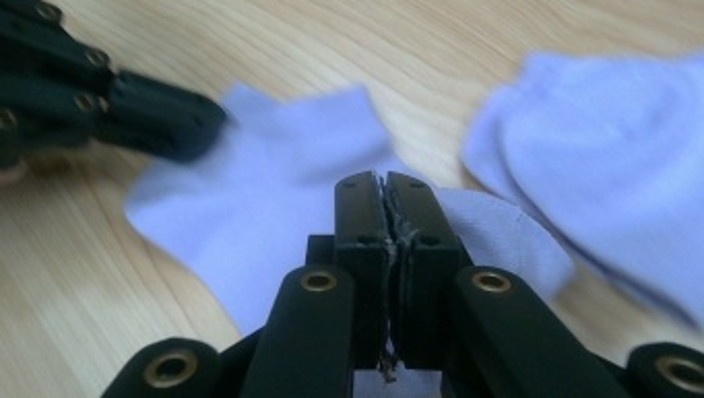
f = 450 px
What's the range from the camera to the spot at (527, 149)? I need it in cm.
Somewhere near 14.7cm.
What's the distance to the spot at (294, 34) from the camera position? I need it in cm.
Somewhere near 20.3cm.
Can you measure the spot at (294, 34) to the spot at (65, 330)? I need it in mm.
Straight line: 151mm.
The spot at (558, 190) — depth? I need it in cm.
The depth is 13.8cm.
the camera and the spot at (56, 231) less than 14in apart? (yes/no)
Yes.
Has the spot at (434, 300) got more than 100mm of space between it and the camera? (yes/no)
No.
